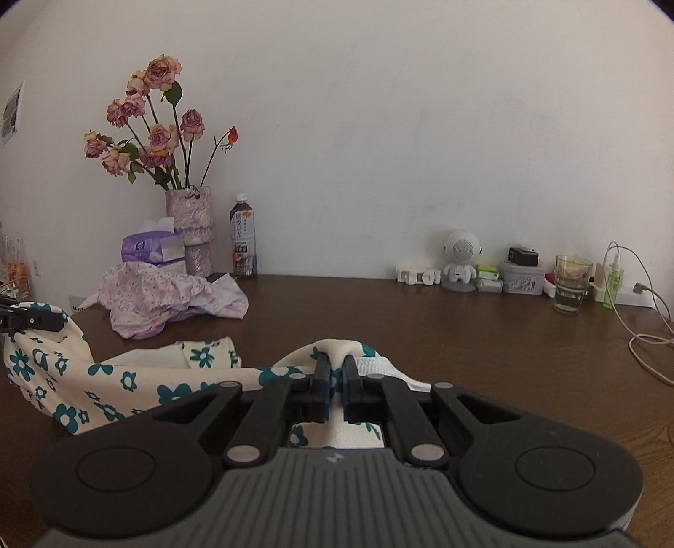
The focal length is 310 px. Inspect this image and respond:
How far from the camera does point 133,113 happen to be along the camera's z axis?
0.53m

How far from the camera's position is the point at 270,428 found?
0.214 feet

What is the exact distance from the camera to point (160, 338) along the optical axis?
1.504 feet

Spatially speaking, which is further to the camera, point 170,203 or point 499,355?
point 170,203

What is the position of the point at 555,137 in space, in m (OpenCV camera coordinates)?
(0.550, -0.371, 0.589)

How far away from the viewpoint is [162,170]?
2.296 ft

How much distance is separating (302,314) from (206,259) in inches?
15.31

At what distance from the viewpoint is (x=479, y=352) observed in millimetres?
415

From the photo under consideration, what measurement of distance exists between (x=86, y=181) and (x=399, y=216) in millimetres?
1175

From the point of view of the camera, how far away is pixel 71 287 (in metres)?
1.08

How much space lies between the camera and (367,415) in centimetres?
9.2

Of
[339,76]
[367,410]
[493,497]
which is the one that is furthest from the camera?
[339,76]

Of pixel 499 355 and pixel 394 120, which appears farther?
pixel 394 120

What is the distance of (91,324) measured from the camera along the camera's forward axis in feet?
1.60

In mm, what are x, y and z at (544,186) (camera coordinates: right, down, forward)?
(519, -245, 636)

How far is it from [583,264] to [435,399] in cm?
66.9

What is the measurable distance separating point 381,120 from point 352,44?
231 millimetres

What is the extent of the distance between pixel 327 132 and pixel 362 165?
4.80 inches

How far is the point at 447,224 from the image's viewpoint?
71.9 centimetres

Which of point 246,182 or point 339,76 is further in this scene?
point 246,182

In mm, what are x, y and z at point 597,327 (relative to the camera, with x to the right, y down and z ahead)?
(505, 83, 453)

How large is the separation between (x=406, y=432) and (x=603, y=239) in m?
0.92

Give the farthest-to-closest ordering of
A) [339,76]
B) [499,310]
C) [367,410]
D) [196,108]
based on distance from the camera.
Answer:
1. [196,108]
2. [339,76]
3. [499,310]
4. [367,410]
